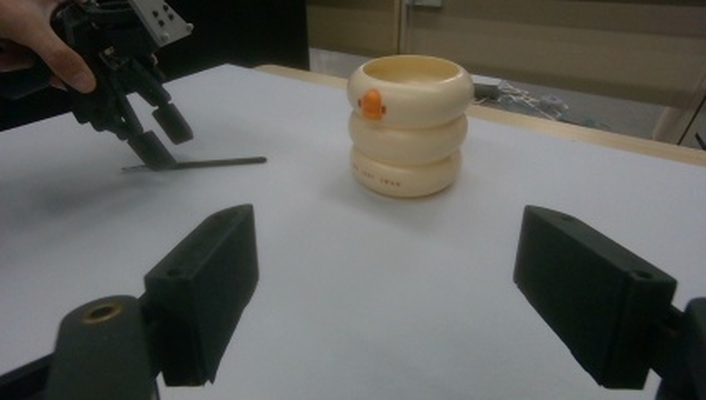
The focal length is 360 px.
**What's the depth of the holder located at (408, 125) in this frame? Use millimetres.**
270 millimetres

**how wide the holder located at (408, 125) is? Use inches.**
3.8 inches

